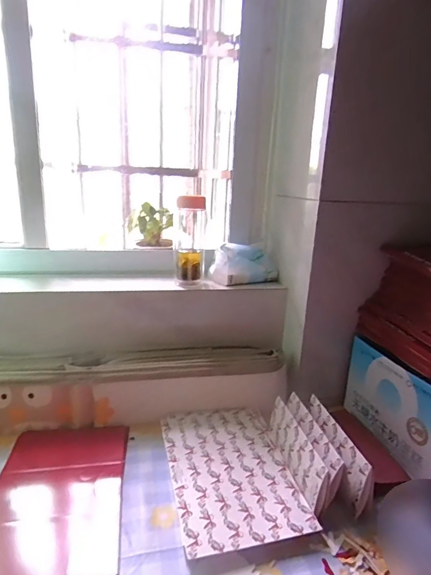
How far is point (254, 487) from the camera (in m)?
0.537
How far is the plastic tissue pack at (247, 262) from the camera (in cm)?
82.4
